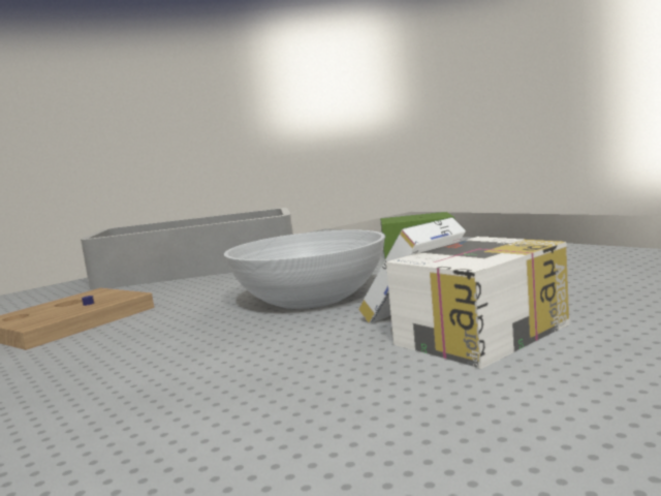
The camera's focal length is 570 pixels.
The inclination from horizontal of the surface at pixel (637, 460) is 0°.
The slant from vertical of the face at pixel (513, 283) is 0°.
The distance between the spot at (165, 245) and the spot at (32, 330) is 21.6 cm.
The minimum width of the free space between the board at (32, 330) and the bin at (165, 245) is 6.7 cm.
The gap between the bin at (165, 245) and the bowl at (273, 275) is 10.4 cm.
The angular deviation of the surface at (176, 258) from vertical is 0°.
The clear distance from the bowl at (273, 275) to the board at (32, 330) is 8.5 cm.
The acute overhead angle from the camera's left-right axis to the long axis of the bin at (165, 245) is 7°.
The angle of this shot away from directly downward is 81°.
